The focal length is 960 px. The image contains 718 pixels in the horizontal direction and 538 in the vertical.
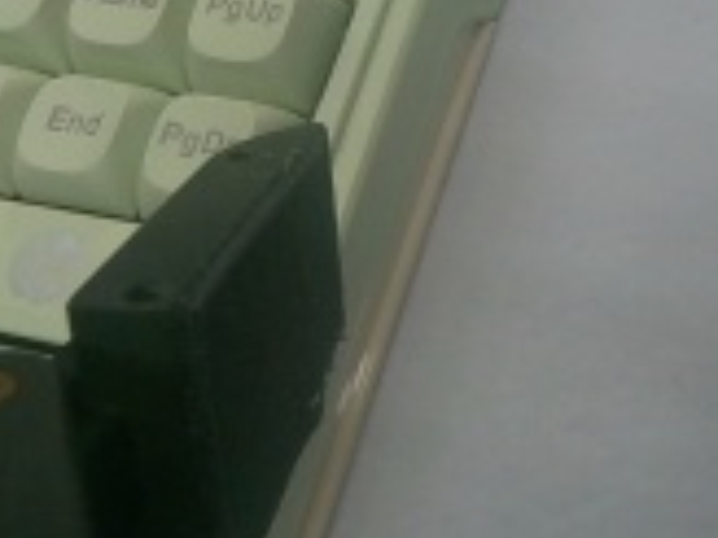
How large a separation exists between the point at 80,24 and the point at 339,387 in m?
0.061

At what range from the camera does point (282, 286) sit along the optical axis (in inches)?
3.43

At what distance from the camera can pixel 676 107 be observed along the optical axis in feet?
0.490

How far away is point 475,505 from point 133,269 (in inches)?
2.88

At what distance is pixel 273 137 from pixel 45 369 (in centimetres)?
3.3

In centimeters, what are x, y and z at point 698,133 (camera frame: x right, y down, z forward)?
(5.4, -2.2, 14.6)

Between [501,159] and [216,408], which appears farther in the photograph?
[501,159]

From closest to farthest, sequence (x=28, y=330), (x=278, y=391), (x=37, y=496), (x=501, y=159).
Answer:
1. (x=37, y=496)
2. (x=278, y=391)
3. (x=28, y=330)
4. (x=501, y=159)

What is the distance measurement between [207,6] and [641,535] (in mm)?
92

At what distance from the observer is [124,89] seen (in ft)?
0.443

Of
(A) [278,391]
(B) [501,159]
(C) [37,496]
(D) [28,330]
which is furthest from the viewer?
(B) [501,159]

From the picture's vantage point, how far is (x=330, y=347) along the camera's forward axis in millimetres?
100

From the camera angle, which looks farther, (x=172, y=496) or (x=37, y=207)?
(x=37, y=207)

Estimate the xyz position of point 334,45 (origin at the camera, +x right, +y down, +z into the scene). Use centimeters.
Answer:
(-0.3, -3.1, 13.6)

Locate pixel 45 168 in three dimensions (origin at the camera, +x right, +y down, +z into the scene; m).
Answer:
(-0.039, -0.014, 0.135)

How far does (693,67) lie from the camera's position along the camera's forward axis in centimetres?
15.1

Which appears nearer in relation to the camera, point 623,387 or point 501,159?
point 623,387

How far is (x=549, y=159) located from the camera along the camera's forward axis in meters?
0.152

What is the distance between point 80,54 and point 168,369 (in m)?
0.081

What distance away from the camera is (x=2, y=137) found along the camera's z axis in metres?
0.140

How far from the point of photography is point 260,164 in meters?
0.093

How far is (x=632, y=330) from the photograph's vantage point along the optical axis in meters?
0.137

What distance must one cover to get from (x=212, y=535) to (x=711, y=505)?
0.075 m
